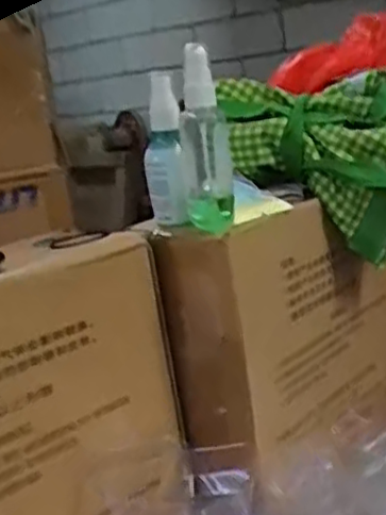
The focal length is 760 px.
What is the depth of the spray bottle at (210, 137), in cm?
57.6
